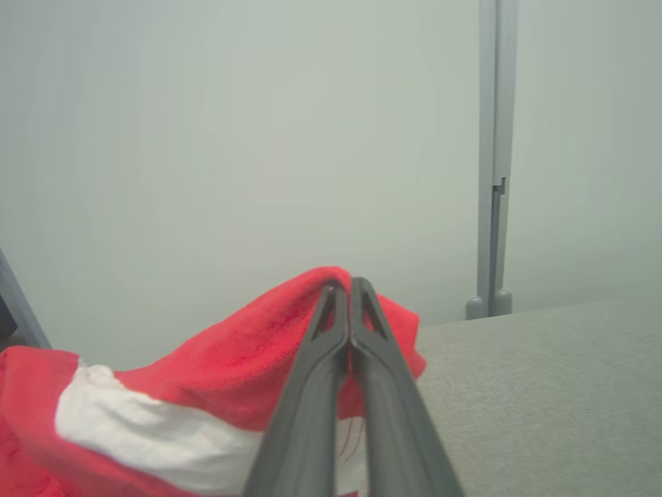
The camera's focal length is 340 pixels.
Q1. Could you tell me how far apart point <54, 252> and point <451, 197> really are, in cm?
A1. ~82.1 cm

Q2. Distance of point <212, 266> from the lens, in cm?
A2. ~73.0 cm

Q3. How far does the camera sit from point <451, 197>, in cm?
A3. ~69.3 cm

